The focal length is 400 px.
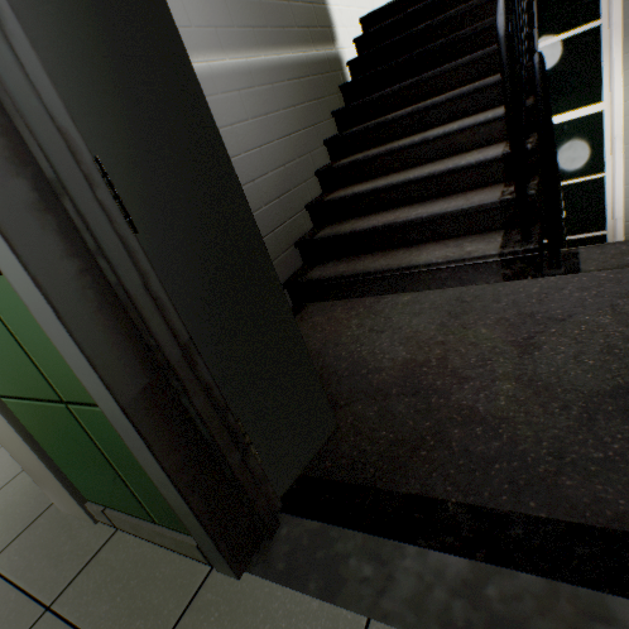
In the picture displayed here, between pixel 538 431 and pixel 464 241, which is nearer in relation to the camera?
pixel 538 431

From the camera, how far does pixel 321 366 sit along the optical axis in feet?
6.45

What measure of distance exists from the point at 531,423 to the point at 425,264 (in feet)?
3.74

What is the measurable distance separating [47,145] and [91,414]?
0.63m

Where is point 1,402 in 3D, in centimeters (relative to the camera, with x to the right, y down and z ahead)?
(-102, 29, 128)

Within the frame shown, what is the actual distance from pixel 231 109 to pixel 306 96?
970 mm

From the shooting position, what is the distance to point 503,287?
6.76 ft

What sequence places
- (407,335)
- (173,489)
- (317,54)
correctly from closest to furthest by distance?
1. (173,489)
2. (407,335)
3. (317,54)

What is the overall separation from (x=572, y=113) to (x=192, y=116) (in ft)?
19.7

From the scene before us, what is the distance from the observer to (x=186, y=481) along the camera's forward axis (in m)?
0.98

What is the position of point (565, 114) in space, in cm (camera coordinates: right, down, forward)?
(323, -257, 542)

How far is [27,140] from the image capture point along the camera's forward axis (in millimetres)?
743

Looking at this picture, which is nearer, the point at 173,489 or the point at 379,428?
the point at 173,489

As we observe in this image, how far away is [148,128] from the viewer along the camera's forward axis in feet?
3.15

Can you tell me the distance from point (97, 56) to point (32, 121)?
0.84ft

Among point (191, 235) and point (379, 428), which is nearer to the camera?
point (191, 235)

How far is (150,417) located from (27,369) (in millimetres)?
417

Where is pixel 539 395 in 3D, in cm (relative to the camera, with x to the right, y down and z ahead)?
(74, 27, 134)

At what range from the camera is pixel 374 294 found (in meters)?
2.49

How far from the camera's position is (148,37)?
0.96m

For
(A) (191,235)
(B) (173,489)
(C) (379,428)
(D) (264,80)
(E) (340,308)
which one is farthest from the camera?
(D) (264,80)

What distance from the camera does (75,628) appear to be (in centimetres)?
113

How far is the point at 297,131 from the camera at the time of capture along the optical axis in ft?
10.0
